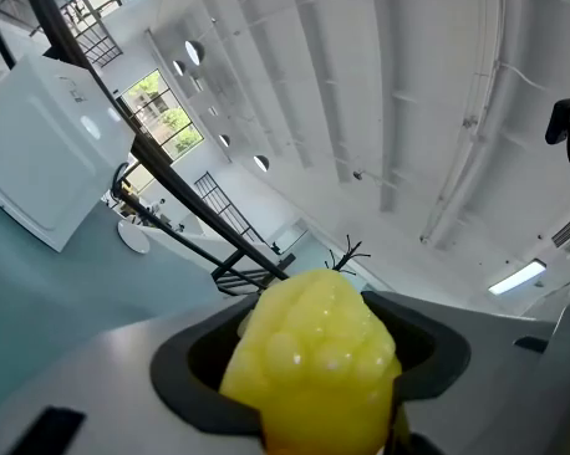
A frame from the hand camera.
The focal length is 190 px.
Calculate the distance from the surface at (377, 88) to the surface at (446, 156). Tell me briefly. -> Straight line: 1.41 m.
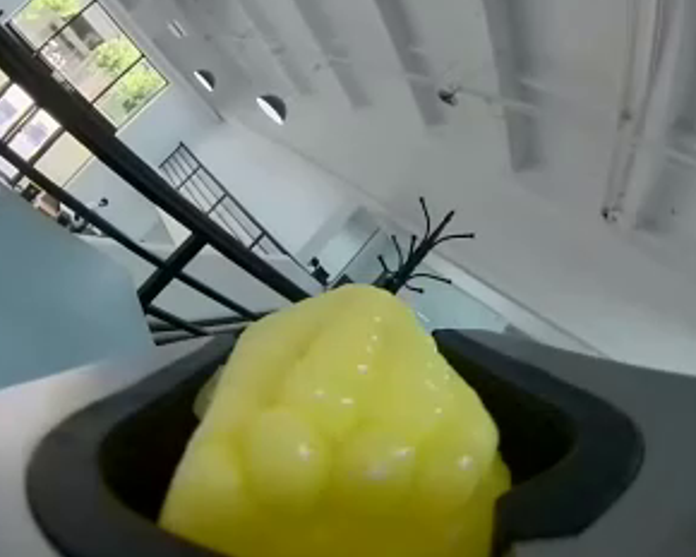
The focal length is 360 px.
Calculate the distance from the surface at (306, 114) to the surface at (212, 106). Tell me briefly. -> Straight line: 2.47 m.
